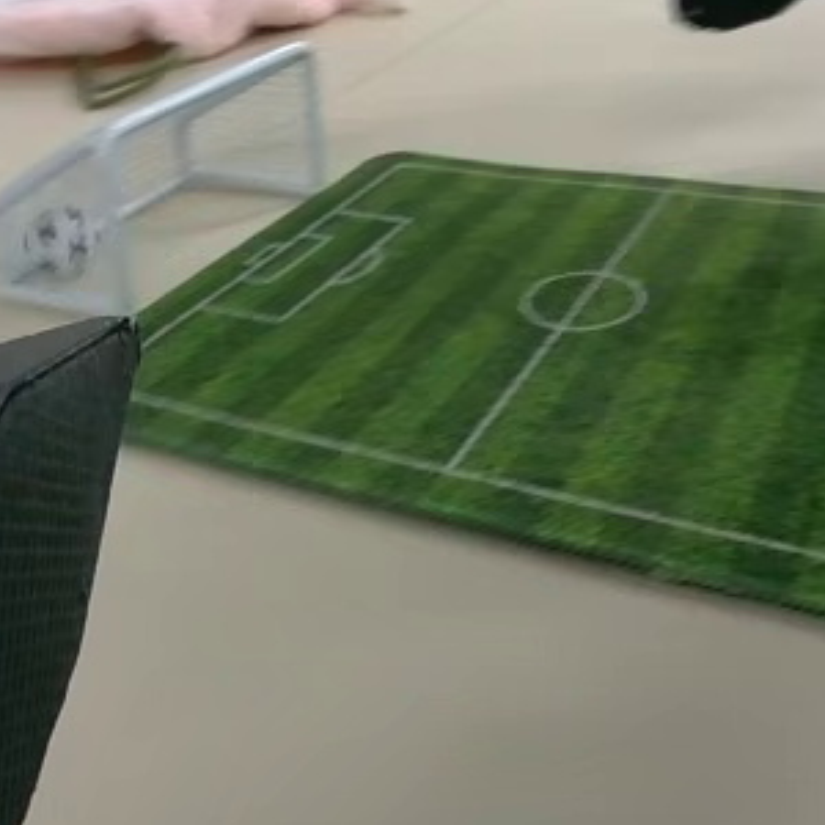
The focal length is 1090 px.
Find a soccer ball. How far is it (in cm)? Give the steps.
Location: (59, 237)
Edge pixels: (32, 226), (91, 255)
Apparent size = sqrt((91 - 32)^2 + (255 - 226)^2) = 66 px
Physical size: about 2.0 cm
Distance = focal length * physical size / apparent size = 1090 * 2.0 / 66 = 33.0 cm
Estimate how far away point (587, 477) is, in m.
0.224
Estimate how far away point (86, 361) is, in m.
0.088
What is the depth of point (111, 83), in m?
0.566
